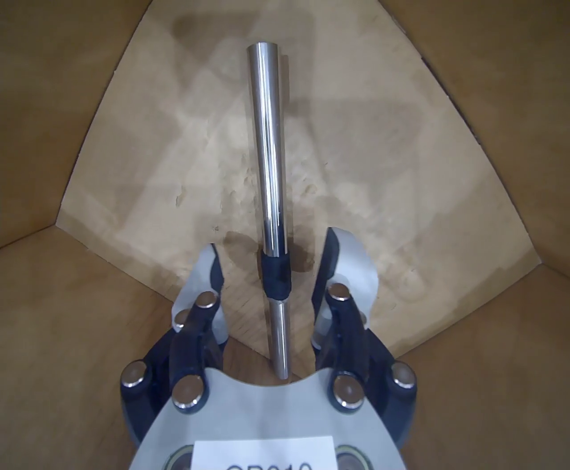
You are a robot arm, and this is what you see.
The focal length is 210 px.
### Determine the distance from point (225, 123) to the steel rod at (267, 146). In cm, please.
Straight line: 3.3 cm.

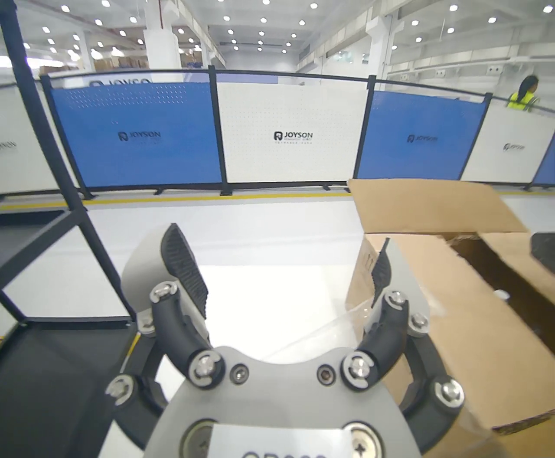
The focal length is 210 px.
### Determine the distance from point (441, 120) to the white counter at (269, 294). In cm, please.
Straight line: 287.0 cm.

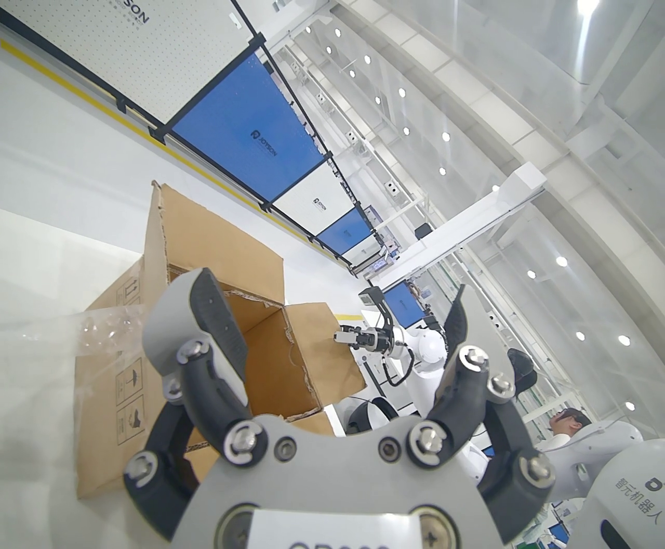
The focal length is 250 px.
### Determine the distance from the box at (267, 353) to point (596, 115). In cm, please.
Straight line: 934.1 cm.

